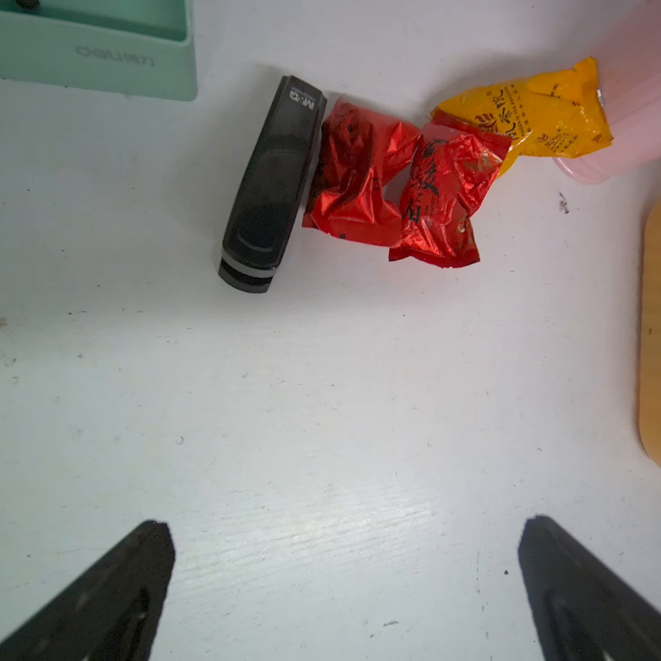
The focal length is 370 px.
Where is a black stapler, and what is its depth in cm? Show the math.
Location: (271, 188)
Edges: (243, 174), (303, 197)
Apparent span = √((303 − 243)² + (197 − 174)²) = 64 px
Physical span ≈ 2.9 cm
Depth = focal length × physical span / apparent span = 370 × 2.9 / 64 = 16.8 cm
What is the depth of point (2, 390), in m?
0.176
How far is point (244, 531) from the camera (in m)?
0.209
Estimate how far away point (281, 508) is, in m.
0.215
